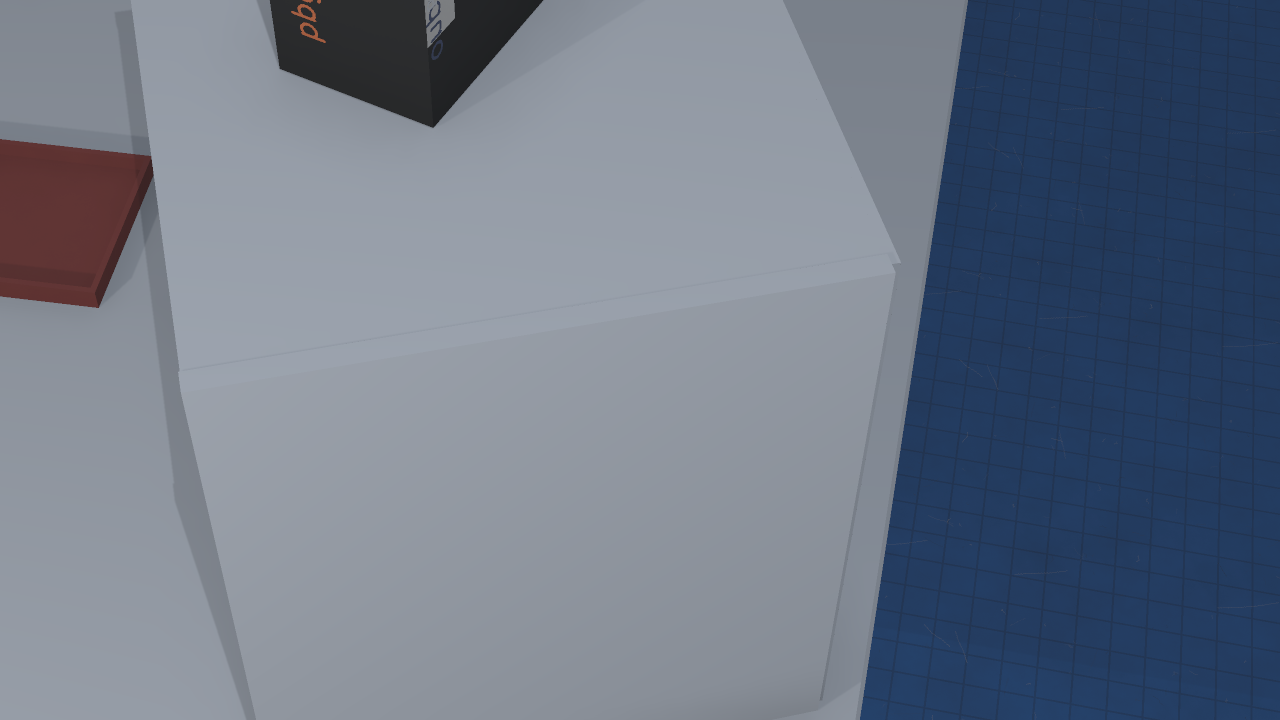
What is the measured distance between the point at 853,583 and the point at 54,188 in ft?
1.587

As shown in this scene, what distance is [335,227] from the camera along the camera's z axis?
0.690 m

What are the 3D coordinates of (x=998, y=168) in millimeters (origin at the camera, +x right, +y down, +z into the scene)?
(368, -197, 2082)

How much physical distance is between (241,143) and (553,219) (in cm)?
11.6

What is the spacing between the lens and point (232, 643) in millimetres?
914

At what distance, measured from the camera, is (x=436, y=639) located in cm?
78.2

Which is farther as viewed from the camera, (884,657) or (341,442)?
(884,657)

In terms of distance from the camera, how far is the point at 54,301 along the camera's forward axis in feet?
3.423

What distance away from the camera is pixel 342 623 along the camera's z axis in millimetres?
759

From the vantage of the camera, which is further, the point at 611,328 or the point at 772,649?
the point at 772,649

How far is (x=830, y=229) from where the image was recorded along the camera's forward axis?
27.39 inches

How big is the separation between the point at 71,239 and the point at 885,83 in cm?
46.3

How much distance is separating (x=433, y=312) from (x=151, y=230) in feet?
1.505

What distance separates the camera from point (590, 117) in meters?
0.729

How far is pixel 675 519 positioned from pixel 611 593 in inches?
1.89

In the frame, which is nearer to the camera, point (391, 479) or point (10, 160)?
point (391, 479)

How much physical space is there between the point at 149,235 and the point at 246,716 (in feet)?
0.997

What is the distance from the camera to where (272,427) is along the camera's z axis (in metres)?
0.664

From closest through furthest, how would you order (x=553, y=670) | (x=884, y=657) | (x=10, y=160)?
1. (x=553, y=670)
2. (x=10, y=160)
3. (x=884, y=657)

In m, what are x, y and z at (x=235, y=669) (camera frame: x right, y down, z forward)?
(-0.181, 0.138, 0.905)

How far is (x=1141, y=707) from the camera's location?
5.481 feet

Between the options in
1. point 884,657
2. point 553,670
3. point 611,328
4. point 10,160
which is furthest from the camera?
point 884,657

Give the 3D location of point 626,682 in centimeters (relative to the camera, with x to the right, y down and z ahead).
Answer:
(-0.6, 13.4, 84.1)
